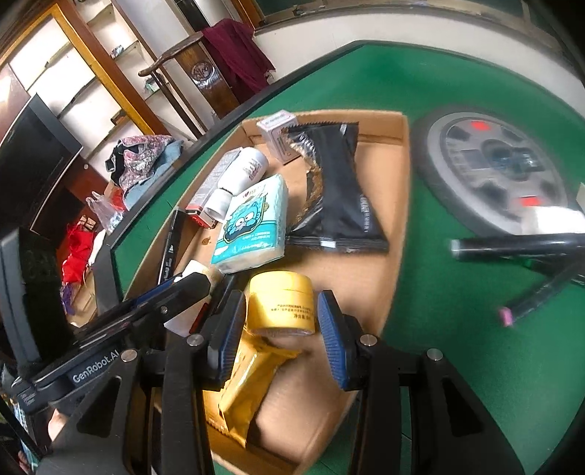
1. Depth-wise, the blue tissue pack at (253, 223) or the yellow pouch at (251, 378): which comes first? Answer in a sentence.
The yellow pouch is in front.
2. Could you figure out which of the yellow jar at (282, 302) and the maroon cloth at (232, 60) is farther away? Answer in a sentence.
The farther one is the maroon cloth.
3. Where along the depth axis is the black snack bag at (340, 189), counting from the camera? (in cm) Tell me briefly.
About 15.1 cm.
